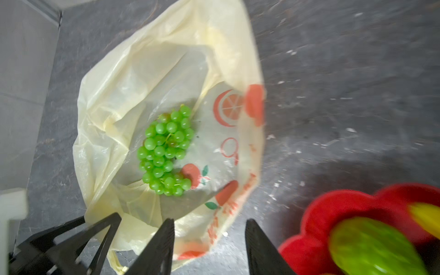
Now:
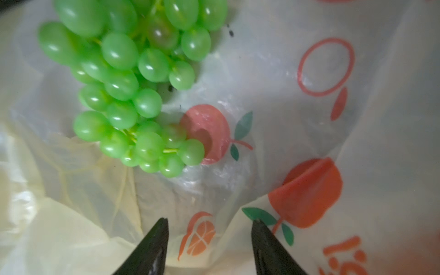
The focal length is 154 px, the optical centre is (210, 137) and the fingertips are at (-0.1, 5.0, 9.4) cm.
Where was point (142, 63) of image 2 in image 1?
[166, 153]
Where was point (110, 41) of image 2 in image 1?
[157, 148]
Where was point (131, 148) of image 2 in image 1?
[160, 185]
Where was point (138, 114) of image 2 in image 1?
[164, 170]
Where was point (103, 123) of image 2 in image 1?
[151, 176]
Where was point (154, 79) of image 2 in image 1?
[170, 157]
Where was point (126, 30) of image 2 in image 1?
[161, 144]
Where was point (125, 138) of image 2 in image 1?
[158, 181]
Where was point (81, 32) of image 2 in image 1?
[148, 148]
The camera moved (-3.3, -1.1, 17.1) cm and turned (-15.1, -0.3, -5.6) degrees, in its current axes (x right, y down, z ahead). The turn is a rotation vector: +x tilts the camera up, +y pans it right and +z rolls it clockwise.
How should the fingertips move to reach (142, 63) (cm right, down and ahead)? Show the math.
Same point in image 1: (166, 153)
Lens distortion: small, but non-square pixels can throw off triangulation
Depth by eye ≈ 9.3 cm
Right of the camera ≈ -4.1 cm
Down from the camera ≈ -4.2 cm
From the fingertips = (right, down, depth) − fingertips = (-4.1, -4.2, 9.3) − (-0.1, 5.0, 9.4) = (-4.0, -9.2, -0.1) cm
Between the fingers? no
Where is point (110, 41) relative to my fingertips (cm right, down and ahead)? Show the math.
Same point in image 1: (157, 148)
Lens distortion: small, but non-square pixels can throw off triangulation
Depth by eye ≈ 8.3 cm
Right of the camera ≈ -5.4 cm
Down from the camera ≈ -4.9 cm
From the fingertips = (right, down, depth) − fingertips = (-5.4, -4.9, 8.3) − (-0.1, 5.0, 9.4) = (-5.3, -9.9, -1.1) cm
Between the fingers? no
